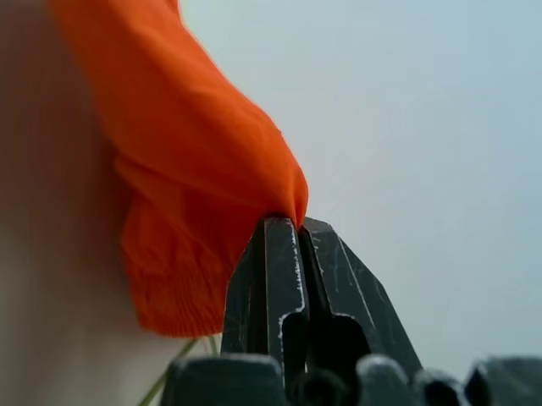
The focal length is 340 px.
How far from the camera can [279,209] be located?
0.268 ft

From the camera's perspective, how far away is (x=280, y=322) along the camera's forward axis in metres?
0.056

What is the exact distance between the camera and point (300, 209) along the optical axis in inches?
3.30

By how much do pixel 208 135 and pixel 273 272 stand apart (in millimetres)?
42

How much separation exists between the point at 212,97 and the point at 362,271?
0.188ft

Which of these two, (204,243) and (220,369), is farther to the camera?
(204,243)

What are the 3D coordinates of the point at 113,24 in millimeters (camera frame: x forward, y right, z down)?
(107, -50, -57)

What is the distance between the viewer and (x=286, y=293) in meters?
0.060

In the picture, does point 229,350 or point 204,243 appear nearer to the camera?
point 229,350

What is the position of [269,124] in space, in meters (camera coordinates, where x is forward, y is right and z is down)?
(0.088, 0.001, -0.020)

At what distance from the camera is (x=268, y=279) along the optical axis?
0.206ft

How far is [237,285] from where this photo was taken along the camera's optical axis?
66mm

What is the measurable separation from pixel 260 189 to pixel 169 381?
0.158 ft

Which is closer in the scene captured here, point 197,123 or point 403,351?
point 403,351

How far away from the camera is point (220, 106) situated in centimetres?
8.6

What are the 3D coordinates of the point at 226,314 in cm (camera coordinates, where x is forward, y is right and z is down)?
(6.1, -0.7, 2.1)

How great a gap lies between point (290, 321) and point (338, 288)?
0.011m

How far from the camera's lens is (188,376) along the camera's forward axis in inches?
1.81

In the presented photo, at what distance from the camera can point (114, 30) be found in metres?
0.107

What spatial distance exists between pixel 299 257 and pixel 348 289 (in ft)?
0.038
